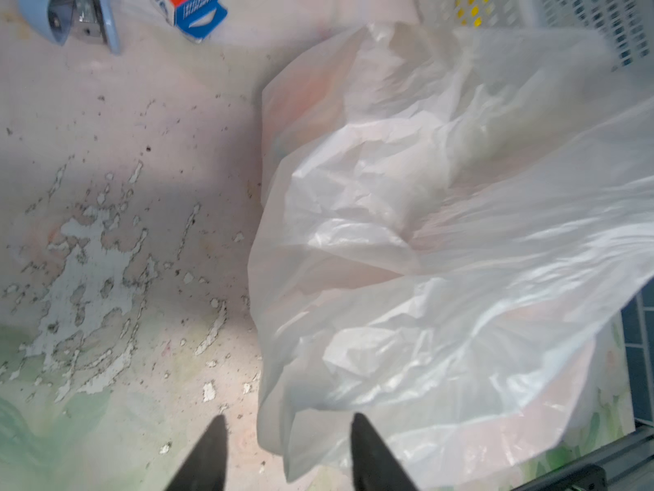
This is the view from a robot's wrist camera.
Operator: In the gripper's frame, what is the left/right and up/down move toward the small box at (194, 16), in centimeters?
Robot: Approximately 7.2 cm left and 15.1 cm up.
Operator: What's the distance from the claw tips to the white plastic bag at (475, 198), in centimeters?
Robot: I estimate 12.1 cm.
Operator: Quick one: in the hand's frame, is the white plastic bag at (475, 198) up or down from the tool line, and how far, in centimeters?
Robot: It's 5.6 cm up in the gripper's frame.
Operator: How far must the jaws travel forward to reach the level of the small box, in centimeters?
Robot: Close to 20.6 cm.
